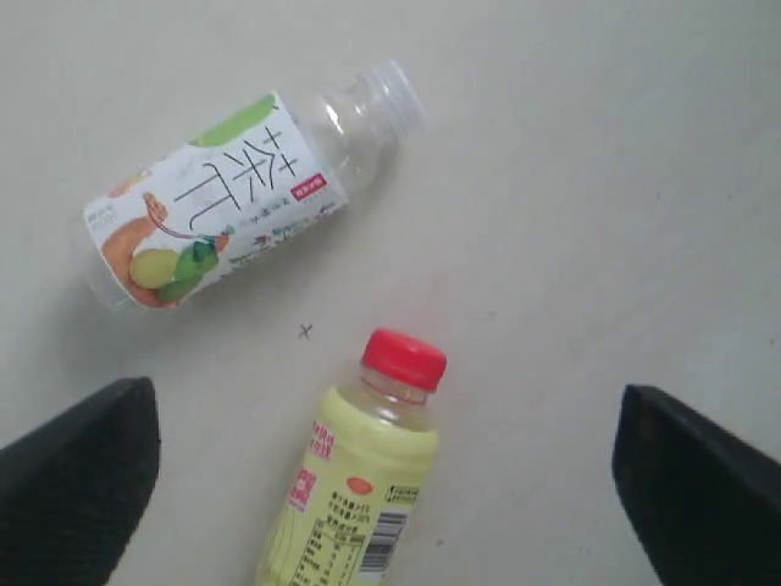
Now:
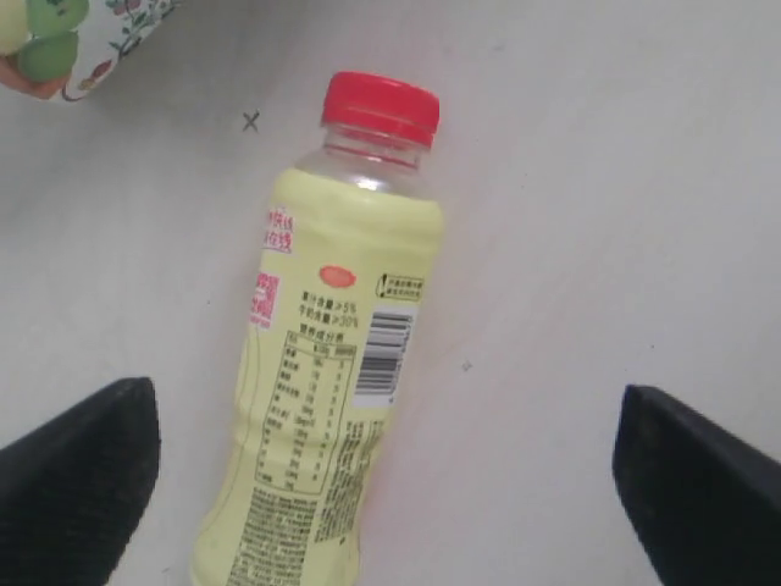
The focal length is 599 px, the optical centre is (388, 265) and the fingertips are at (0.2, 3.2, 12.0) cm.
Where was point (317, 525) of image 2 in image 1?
out of view
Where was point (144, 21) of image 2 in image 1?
[244, 261]
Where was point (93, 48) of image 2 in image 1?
[207, 281]
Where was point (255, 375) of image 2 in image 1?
[287, 546]
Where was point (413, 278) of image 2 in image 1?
[411, 488]
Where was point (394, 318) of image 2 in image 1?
[394, 516]
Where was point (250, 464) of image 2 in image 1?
out of view
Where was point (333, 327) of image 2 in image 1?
[351, 522]
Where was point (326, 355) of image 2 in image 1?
[343, 542]
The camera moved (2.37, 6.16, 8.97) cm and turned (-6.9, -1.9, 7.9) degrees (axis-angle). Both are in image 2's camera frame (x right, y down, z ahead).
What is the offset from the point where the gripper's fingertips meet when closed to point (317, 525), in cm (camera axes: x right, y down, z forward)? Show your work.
Same point in image 1: out of view, so can't triangulate
Depth: about 20.6 cm
Right of the camera = (x - centre x) * depth / focal length = (317 - 388) * 20.6 / 599 = -2.4 cm
Down from the camera = (y - centre y) * depth / focal length = (525 - 265) * 20.6 / 599 = 8.9 cm
From the fingertips = (right, down, depth) - fingertips = (-2.4, 8.9, 20.6) - (0.2, 3.2, 12.0) = (-2.6, 5.7, 8.6) cm
Is that point where the fingertips would close? no
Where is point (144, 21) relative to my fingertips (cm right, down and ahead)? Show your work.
Same point in image 1: (244, 261)
Lens distortion: small
Corrected for the turn = (244, 261) rotated by (6.9, 1.9, -7.9) degrees = (260, 208)
Shift in y = 208 - 21 = 187 px
Pixels from centre = 208 - 265 = -57 px
Depth = (focal length * move down - pixels from centre * move ahead) / shift = (599 * 6.16 - (-57) * 8.97) / 187 = (3689.84 - (-511.29)) / 187 = 4201.13 / 187 = 22.5 cm
Right of the camera: about -9.0 cm
Down from the camera: about -9.1 cm
From the fingertips = (right, down, depth) - fingertips = (-9.0, -9.1, 22.5) - (0.2, 3.2, 12.0) = (-9.2, -12.3, 10.5) cm
Is that point where the fingertips would close? no
